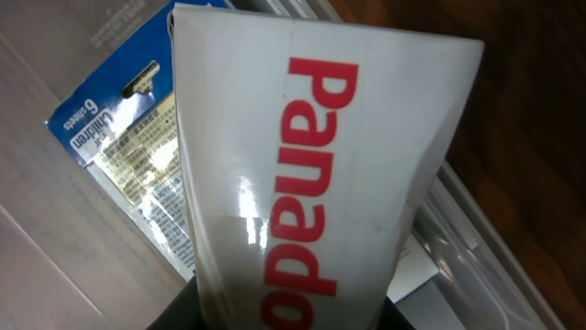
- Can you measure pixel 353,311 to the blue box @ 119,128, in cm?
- Approximately 13.4 centimeters.
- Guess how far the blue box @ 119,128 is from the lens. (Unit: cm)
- Approximately 15.4 centimeters.
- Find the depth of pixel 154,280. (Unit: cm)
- Approximately 20.5 centimeters.
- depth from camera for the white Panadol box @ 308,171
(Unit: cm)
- Approximately 5.6 centimeters.
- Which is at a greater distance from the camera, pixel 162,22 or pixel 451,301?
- Pixel 451,301.
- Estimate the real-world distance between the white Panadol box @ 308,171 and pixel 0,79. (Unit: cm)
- Approximately 21.1 centimeters.
